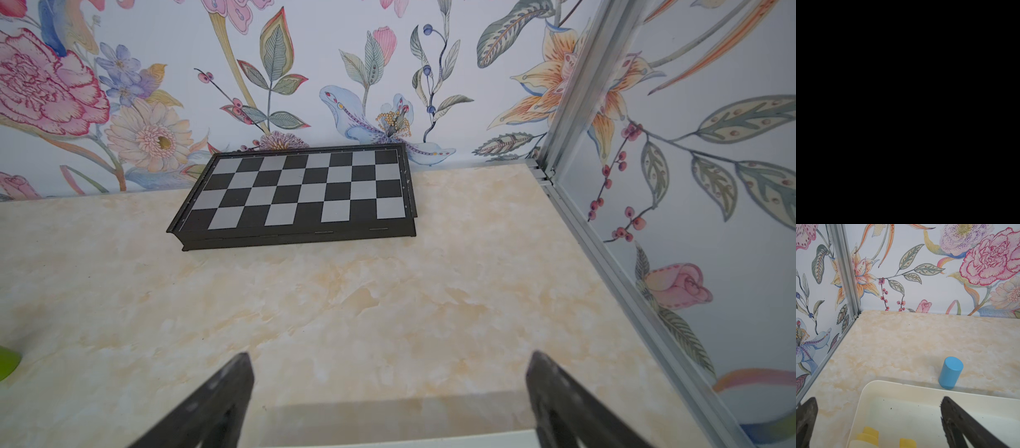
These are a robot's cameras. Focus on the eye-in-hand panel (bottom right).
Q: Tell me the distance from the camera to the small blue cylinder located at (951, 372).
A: 24.2 cm
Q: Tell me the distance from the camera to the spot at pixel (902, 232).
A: 36.4 cm
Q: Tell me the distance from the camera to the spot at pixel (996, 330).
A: 42.2 cm
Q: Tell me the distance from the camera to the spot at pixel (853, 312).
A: 50.0 cm
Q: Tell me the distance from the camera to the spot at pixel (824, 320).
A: 34.0 cm
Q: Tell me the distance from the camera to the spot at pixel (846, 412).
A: 21.0 cm
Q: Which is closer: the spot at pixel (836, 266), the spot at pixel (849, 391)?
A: The spot at pixel (849, 391)
